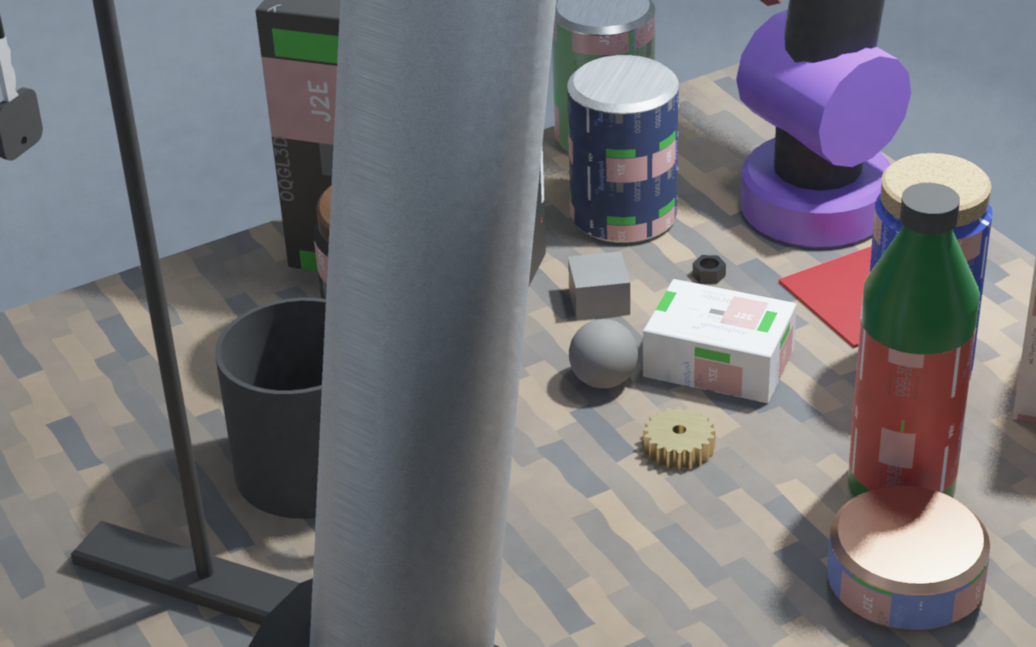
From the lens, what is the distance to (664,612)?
1.072 m

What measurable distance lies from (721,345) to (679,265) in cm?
14.5

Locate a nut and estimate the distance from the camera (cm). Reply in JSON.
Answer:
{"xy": [709, 269], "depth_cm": 131.2}

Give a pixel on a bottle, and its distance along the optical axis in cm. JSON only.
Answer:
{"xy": [914, 352], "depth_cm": 105.5}

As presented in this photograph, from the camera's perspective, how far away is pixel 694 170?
4.695 ft

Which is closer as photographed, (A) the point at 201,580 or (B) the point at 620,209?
(A) the point at 201,580

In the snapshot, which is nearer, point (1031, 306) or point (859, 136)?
point (1031, 306)

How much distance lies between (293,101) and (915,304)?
438mm

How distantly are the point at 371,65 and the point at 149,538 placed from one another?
504 millimetres

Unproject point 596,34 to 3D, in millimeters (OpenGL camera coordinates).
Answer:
(54, 201, -1380)

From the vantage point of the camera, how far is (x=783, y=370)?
4.052ft

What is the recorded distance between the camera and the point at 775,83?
4.285 feet

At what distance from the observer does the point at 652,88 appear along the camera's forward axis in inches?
51.51

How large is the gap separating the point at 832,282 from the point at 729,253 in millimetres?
76

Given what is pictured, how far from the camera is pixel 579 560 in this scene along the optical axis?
1107mm

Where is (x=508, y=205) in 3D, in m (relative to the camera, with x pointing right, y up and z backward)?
(-0.003, 0.043, -0.712)

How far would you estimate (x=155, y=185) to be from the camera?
3169 mm

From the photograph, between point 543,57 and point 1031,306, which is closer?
point 543,57

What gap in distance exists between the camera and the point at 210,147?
3.258m
